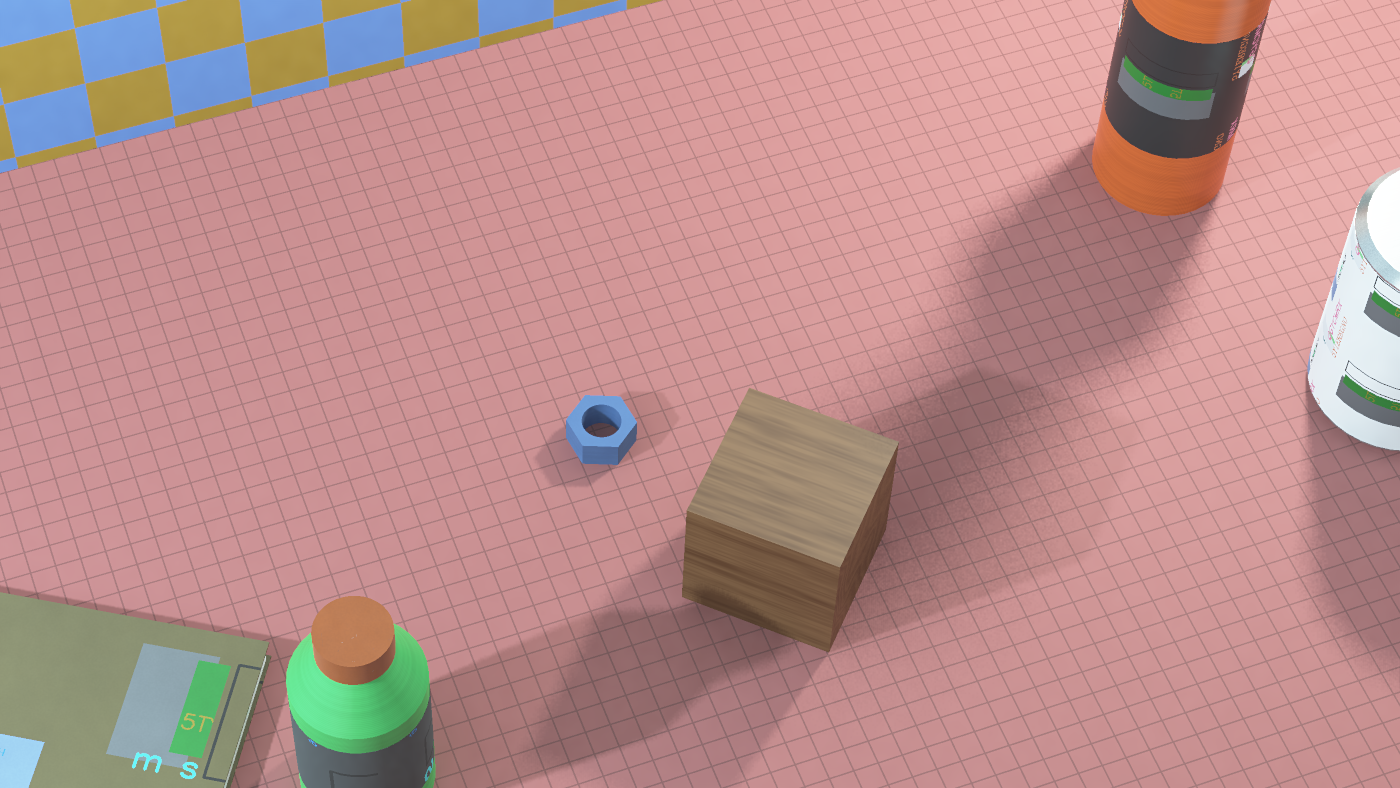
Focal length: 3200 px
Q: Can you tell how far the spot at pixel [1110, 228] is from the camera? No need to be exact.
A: 1.4 m
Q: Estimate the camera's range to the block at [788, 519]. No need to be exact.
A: 1.2 m
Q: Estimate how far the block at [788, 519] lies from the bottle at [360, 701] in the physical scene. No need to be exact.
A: 0.2 m
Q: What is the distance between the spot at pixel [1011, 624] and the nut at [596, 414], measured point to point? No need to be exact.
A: 0.2 m
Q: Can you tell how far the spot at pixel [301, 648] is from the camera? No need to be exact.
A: 1.2 m
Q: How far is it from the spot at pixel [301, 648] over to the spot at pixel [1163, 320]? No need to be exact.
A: 0.4 m
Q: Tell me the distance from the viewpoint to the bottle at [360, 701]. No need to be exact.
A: 1.2 m
